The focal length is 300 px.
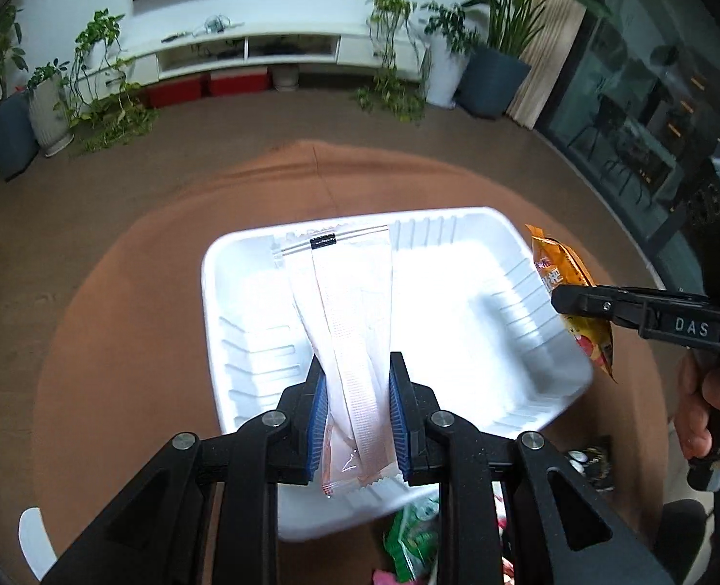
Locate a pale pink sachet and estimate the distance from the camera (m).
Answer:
(352, 344), 0.106 m

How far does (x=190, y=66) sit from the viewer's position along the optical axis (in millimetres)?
1174

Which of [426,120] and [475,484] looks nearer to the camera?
[475,484]

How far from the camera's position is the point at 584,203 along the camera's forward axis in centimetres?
165.6

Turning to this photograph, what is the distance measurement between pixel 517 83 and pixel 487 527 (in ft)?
7.959

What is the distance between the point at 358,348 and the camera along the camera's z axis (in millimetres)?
106

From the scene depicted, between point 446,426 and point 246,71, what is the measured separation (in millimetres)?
2013

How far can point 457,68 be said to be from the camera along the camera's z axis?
4.888 ft

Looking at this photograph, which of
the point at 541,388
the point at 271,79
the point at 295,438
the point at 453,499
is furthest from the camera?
the point at 271,79

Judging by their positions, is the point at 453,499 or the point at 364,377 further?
the point at 364,377

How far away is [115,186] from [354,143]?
1.240 m

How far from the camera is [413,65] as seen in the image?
4.732ft

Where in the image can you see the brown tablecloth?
(125, 315)

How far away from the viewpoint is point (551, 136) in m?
2.040

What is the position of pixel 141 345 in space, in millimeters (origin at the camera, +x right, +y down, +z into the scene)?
(-245, 60, 267)

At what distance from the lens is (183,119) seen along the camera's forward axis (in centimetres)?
134.7

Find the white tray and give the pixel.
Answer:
(231, 276)

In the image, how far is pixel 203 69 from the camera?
1.231m

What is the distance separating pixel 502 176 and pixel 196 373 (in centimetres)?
178.2

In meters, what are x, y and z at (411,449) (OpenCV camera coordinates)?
(0.013, 0.041, 0.070)
